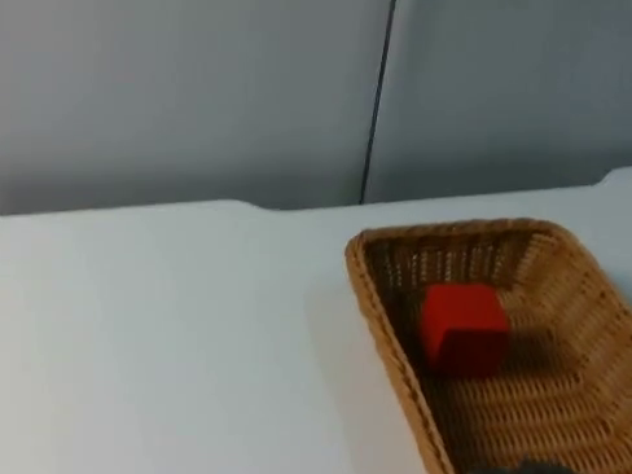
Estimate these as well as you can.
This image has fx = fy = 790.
The width across the cube seen at (464, 329) works out to 6 cm.
From the lens, the basket seen at (541, 416) is about 59 cm away.
